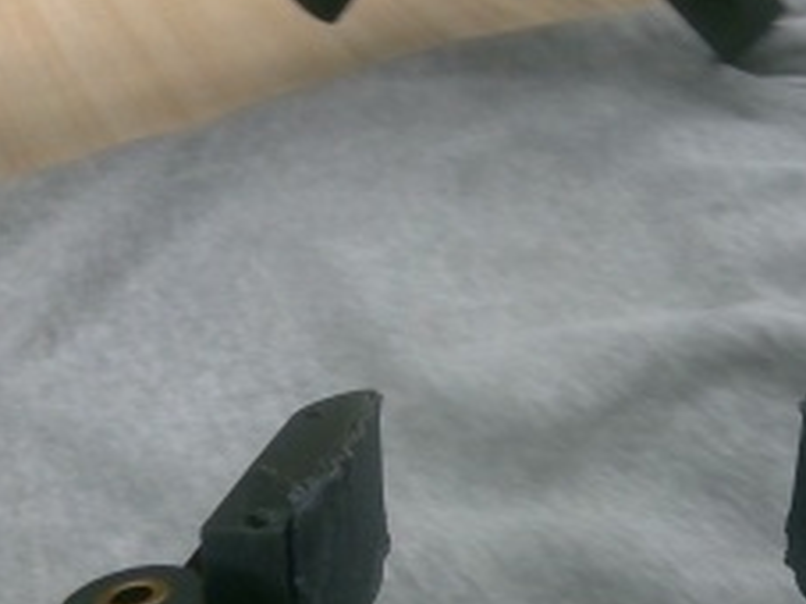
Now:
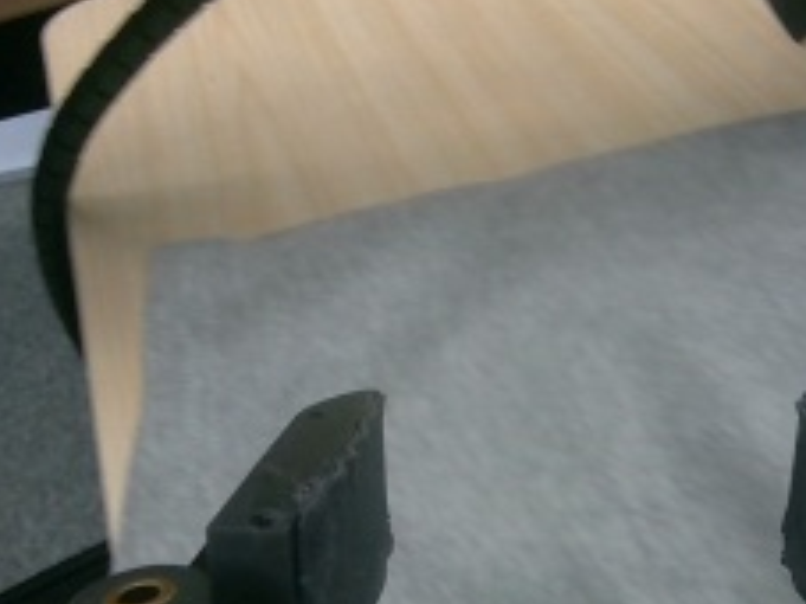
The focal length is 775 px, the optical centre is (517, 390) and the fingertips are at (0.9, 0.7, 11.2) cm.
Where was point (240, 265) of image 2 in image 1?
out of view
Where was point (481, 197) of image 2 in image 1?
[160, 145]
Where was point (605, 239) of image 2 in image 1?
[277, 171]
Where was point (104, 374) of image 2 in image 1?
out of view
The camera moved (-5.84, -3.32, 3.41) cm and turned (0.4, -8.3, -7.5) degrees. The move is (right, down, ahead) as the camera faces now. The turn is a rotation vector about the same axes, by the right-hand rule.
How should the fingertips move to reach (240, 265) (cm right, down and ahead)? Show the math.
Same point in image 1: out of view, so can't triangulate
Depth ≈ 23.1 cm
Right of the camera = (x - centre x) * depth / focal length = (240 - 517) * 23.1 / 775 = -8.3 cm
Down from the camera = (y - centre y) * depth / focal length = (265 - 390) * 23.1 / 775 = -3.7 cm
From the fingertips = (right, down, depth) - fingertips = (-8.3, -3.7, 23.1) - (0.9, 0.7, 11.2) = (-9.2, -4.4, 11.9) cm
Between the fingers? no
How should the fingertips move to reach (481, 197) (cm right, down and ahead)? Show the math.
Same point in image 1: (160, 145)
Lens distortion: small
Without the rotation = (160, 145) rotated by (-0.4, 8.3, 7.5) degrees = (321, 128)
Parallax in x = 321 - 481 = -160 px
Pixels from centre = 321 - 517 = -196 px
Depth = (focal length * move right - pixels from centre * move ahead) / parallax = (775 * (-5.84) - (-196) * 3.41) / (-160) = (-4526 - (-668.36)) / (-160) = -3857.64 / (-160) = 24.1 cm
Right of the camera = (x - centre x) * depth / focal length = (481 - 517) * 24.1 / 775 = -1.1 cm
Down from the camera = (y - centre y) * depth / focal length = (197 - 390) * 24.1 / 775 = -6.0 cm
From the fingertips = (right, down, depth) - fingertips = (-1.1, -6.0, 24.1) - (0.9, 0.7, 11.2) = (-2.0, -6.7, 12.9) cm
Between the fingers? no
